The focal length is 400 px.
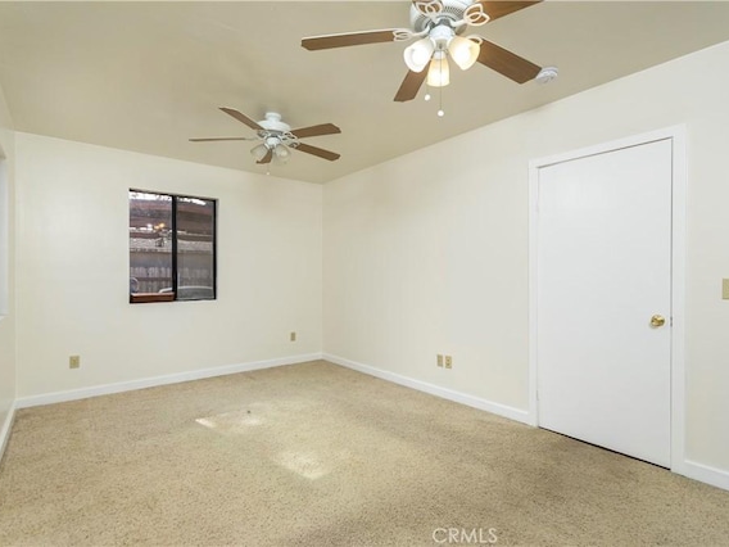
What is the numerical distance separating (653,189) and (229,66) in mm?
2791

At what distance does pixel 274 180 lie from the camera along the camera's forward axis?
5.20 m

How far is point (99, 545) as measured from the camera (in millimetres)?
1798

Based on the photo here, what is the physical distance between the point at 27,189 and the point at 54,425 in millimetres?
2117

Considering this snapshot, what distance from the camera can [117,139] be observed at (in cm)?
381

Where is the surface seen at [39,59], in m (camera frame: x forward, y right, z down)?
(2.45, -1.97, -1.30)

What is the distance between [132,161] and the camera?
4195mm

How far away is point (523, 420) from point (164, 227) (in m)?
4.16

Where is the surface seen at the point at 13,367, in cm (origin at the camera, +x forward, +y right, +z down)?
(350, -303, 82)

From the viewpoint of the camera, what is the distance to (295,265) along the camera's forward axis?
5.41m

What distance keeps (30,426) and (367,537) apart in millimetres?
2967

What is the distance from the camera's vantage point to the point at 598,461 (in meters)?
2.52

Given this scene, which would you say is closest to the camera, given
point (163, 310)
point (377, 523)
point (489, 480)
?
point (377, 523)

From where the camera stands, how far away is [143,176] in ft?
14.0

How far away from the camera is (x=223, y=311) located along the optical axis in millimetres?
4819

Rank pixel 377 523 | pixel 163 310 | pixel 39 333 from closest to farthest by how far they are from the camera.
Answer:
pixel 377 523 → pixel 39 333 → pixel 163 310

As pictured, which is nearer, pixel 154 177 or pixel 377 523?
pixel 377 523

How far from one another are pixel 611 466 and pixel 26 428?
424 centimetres

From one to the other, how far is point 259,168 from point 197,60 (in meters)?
2.43

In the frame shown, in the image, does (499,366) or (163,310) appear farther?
(163,310)

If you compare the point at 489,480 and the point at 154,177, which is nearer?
the point at 489,480

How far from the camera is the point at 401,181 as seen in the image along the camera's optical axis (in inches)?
171

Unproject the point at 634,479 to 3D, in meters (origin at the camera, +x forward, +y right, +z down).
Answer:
(2.30, 1.60, 1.21)
